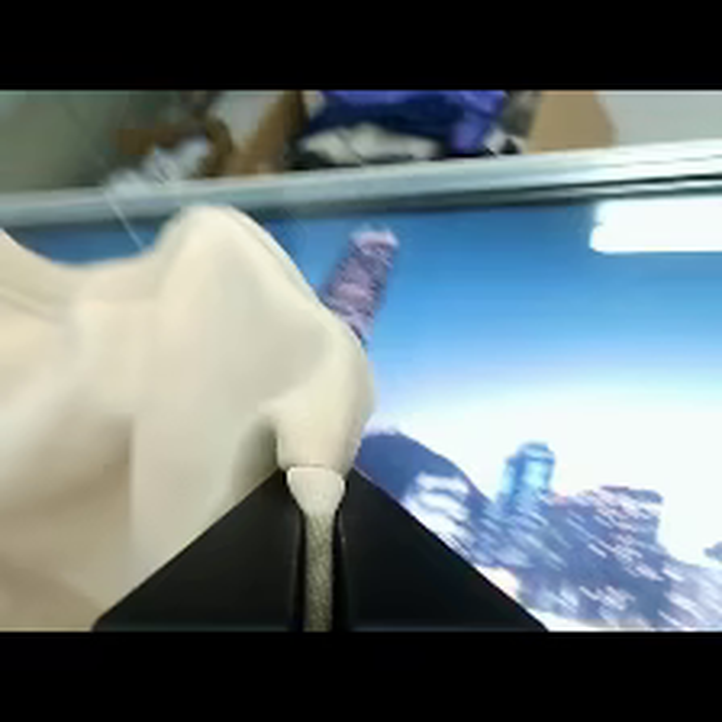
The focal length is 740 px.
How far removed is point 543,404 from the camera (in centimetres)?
66.9

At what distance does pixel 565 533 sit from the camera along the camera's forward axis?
1.917 feet

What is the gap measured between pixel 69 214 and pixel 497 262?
65.2 centimetres

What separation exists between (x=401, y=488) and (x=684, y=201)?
0.441m

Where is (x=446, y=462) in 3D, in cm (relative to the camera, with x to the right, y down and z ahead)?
(11.9, 5.8, 65.8)

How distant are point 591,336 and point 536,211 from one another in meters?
0.203

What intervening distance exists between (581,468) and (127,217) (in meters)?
0.731

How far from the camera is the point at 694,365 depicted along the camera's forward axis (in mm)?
650

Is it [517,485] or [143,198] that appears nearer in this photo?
[517,485]

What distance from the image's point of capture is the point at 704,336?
0.666m

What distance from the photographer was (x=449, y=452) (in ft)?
2.177

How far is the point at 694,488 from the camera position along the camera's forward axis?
1.905ft

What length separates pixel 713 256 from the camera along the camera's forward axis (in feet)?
2.365

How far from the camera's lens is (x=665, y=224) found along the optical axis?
2.511 ft

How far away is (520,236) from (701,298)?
199mm

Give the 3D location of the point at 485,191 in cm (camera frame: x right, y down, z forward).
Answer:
(20.5, -24.4, 87.8)

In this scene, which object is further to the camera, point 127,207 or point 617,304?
point 127,207

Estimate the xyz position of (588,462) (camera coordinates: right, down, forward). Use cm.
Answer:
(23.1, 5.5, 61.9)

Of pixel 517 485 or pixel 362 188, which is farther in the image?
pixel 362 188

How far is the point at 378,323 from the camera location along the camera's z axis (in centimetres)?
79.0

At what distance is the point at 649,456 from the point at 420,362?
230 millimetres
